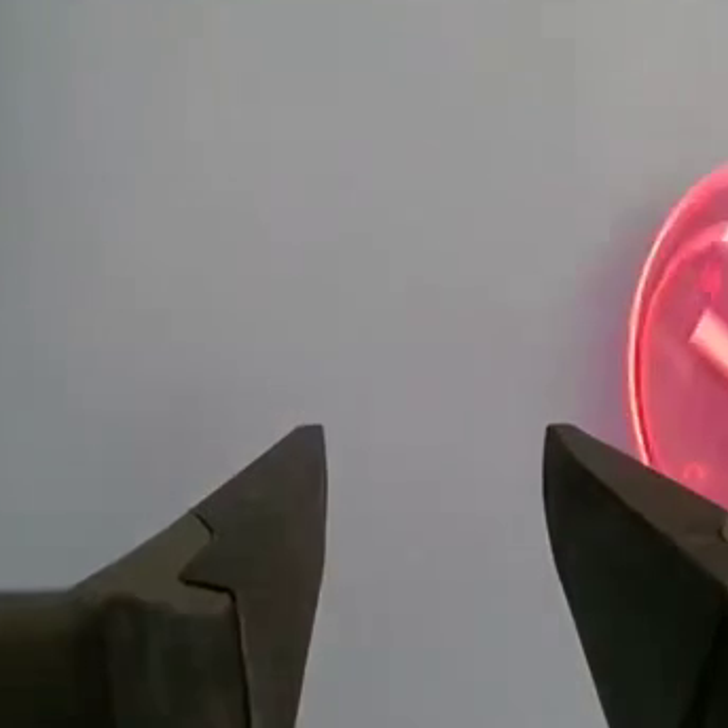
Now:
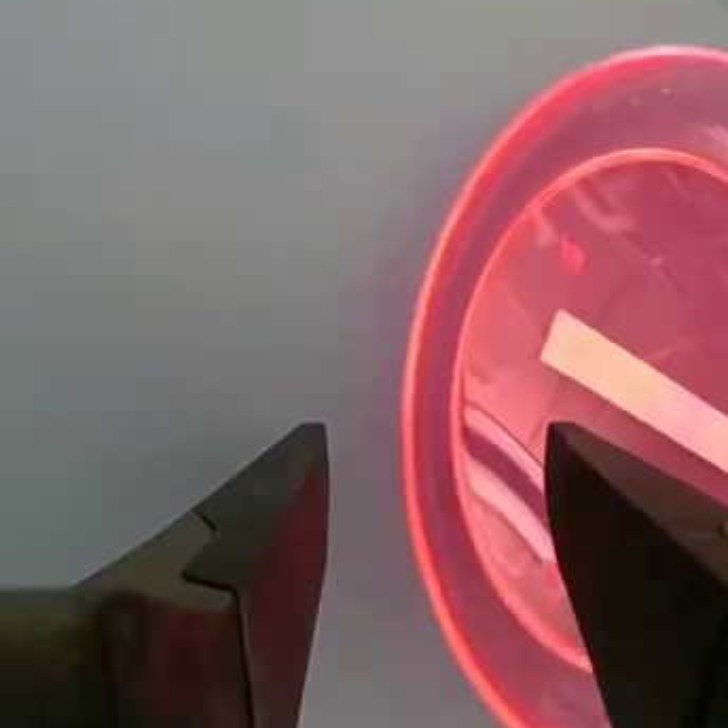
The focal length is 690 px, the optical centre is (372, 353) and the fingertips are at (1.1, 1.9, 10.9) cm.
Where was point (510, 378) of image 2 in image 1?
[676, 349]
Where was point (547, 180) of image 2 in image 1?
[703, 229]
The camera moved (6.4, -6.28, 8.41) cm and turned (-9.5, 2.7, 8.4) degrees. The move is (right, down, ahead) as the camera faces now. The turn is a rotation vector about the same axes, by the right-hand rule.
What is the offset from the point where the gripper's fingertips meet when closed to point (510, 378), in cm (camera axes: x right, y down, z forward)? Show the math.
In image 1: (676, 349)
Lens distortion: small
With the camera's turn undone = (676, 349) rotated by (9.5, -2.7, -8.4) degrees = (631, 193)
Parallax in y = 193 - 378 = -185 px
Pixels from centre = 193 - 353 = -160 px
Depth = (focal length * move down - pixels from centre * move ahead) / parallax = (690 * (-6.28) - (-160) * 8.41) / (-185) = (-4333.2 - (-1345.6)) / (-185) = -2987.6 / (-185) = 16.1 cm
Right of the camera = (x - centre x) * depth / focal length = (510 - 372) * 16.1 / 690 = 3.2 cm
Down from the camera = (y - centre y) * depth / focal length = (378 - 353) * 16.1 / 690 = 0.6 cm
From the fingertips = (right, down, depth) - fingertips = (3.2, 0.6, 16.1) - (1.1, 1.9, 10.9) = (2.1, -1.3, 5.2) cm
Would the fingertips close on that exact spot? no
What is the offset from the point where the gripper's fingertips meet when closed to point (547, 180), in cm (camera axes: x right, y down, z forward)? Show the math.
In image 1: (703, 229)
Lens distortion: small
With the camera's turn undone = (703, 229) rotated by (9.5, -2.7, -8.4) degrees = (649, 63)
Parallax in y = 63 - 180 = -117 px
Pixels from centre = 63 - 353 = -290 px
Depth = (focal length * move down - pixels from centre * move ahead) / parallax = (690 * (-6.28) - (-290) * 8.41) / (-117) = (-4333.2 - (-2438.9)) / (-117) = -1894.3 / (-117) = 16.2 cm
Right of the camera = (x - centre x) * depth / focal length = (547 - 372) * 16.2 / 690 = 4.1 cm
Down from the camera = (y - centre y) * depth / focal length = (180 - 353) * 16.2 / 690 = -4.1 cm
From the fingertips = (right, down, depth) - fingertips = (4.1, -4.1, 16.2) - (1.1, 1.9, 10.9) = (3.0, -6.0, 5.3) cm
Would the fingertips close on that exact spot? no
